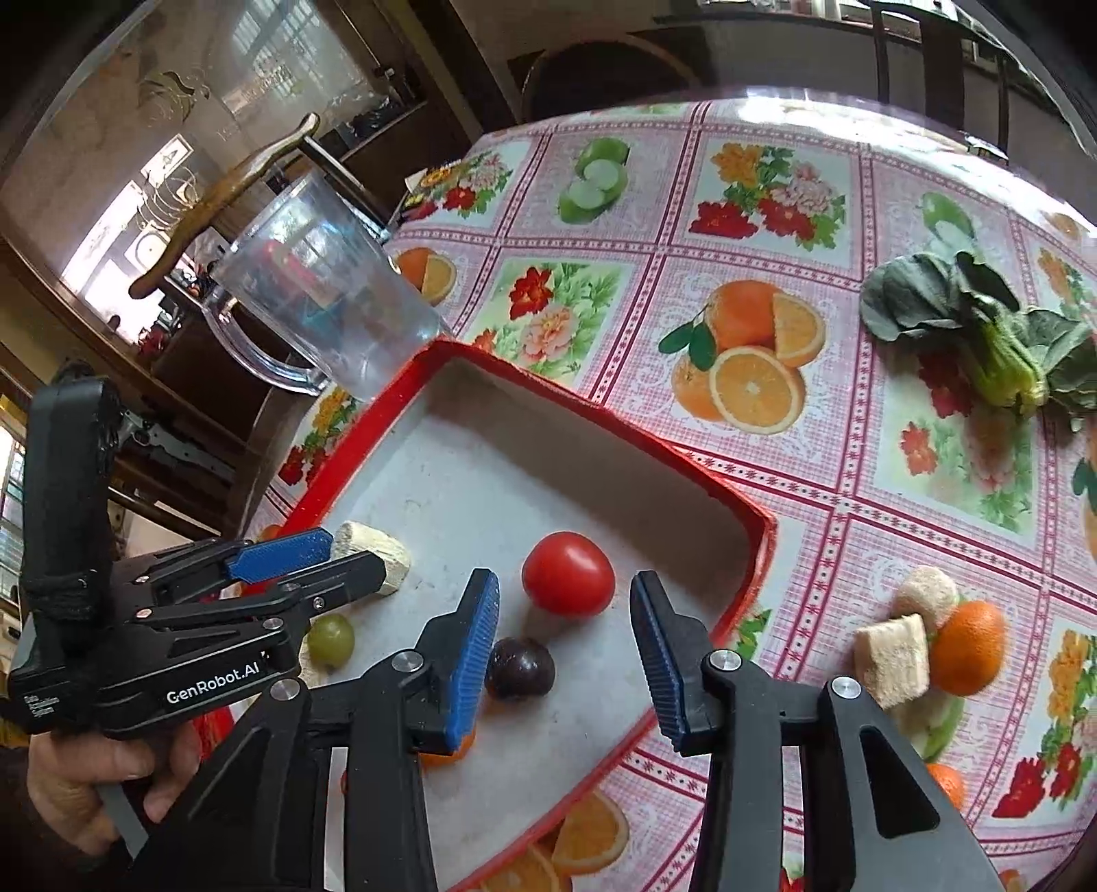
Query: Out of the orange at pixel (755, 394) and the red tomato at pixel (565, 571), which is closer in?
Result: the red tomato
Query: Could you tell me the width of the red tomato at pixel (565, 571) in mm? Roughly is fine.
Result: about 33 mm
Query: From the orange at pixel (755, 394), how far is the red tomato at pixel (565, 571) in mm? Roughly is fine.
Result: about 116 mm
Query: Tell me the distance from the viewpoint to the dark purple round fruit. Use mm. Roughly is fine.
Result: about 140 mm
